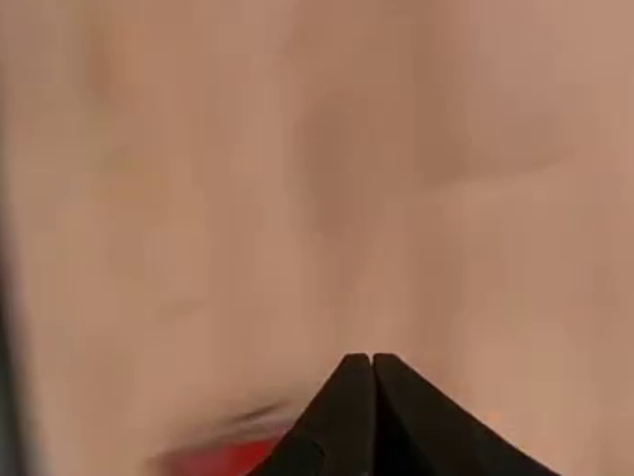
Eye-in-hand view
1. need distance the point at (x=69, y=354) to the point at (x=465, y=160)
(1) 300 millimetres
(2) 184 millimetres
(2) 184 millimetres
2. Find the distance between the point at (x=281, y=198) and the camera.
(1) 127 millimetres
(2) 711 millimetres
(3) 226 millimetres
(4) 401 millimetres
(3) 226 millimetres
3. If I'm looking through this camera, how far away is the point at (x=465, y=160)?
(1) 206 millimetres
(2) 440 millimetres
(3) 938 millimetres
(1) 206 millimetres
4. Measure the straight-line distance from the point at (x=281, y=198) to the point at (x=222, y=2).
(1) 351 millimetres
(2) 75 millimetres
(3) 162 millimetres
(2) 75 millimetres
